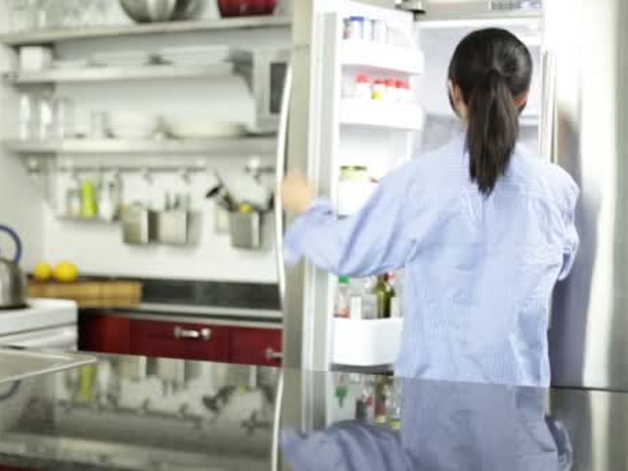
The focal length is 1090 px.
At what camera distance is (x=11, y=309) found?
12.2ft

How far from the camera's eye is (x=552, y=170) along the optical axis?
2.56 m

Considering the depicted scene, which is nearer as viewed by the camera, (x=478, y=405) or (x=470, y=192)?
(x=478, y=405)

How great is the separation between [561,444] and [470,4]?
6.07 feet

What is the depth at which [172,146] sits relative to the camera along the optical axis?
432 centimetres

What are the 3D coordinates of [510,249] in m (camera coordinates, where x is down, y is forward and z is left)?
(0.03, 2.43, -0.43)

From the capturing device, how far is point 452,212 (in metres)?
2.43

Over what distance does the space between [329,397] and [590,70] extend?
4.71 feet

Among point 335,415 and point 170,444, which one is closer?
point 170,444

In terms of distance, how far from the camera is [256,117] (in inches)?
161

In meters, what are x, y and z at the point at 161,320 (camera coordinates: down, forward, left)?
(0.32, 4.06, 0.57)

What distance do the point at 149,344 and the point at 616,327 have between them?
182cm

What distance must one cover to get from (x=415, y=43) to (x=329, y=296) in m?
0.81

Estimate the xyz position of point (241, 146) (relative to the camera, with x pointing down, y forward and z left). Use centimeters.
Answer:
(-34, 422, 28)

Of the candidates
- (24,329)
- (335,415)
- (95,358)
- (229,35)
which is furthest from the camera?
(229,35)

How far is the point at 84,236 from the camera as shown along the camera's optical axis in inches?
193

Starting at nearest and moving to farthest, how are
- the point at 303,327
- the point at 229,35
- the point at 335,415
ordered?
the point at 335,415, the point at 303,327, the point at 229,35

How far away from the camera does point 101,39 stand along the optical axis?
4796 millimetres

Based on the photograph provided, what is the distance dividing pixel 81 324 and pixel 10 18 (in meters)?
1.47

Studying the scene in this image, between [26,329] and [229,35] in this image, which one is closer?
[26,329]

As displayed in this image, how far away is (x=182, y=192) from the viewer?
4650 mm

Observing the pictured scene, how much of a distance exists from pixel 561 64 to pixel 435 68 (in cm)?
55

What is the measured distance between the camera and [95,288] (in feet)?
14.3
